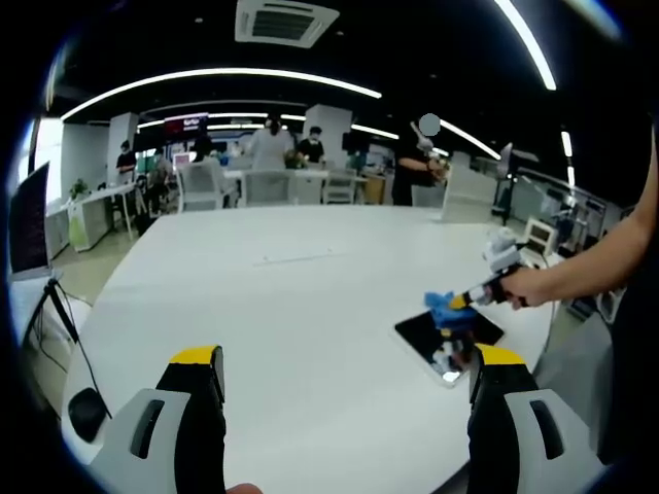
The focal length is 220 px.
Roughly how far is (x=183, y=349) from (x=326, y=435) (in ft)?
0.83

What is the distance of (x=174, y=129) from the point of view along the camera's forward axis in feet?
5.84

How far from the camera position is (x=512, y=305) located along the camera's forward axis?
0.32m

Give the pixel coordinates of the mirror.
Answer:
[446,337]

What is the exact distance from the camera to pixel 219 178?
178.4 cm

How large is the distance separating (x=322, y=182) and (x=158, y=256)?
279.8 centimetres

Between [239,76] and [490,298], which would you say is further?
[239,76]

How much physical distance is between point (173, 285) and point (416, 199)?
1.68 meters

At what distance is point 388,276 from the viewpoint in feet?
1.86

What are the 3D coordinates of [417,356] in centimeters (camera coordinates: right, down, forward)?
(12.7, 17.5, 31.7)

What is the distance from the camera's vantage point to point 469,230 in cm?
118.4

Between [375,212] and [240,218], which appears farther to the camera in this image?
[375,212]

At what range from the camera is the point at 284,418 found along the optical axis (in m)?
0.20

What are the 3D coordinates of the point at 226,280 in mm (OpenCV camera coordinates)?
(-266, 68, 454)

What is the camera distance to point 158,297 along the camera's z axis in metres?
0.34

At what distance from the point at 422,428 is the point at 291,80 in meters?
5.95

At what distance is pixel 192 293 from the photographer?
0.39 meters

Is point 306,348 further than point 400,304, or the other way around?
point 400,304
